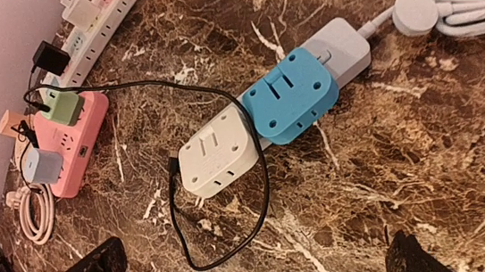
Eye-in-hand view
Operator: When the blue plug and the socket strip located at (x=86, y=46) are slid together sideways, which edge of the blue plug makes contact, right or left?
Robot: left
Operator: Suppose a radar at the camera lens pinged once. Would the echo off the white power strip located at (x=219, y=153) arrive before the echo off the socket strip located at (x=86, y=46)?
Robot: yes
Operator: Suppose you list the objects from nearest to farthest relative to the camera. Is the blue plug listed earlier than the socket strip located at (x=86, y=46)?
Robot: yes
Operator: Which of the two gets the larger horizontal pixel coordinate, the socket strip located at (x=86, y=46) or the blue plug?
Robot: the blue plug
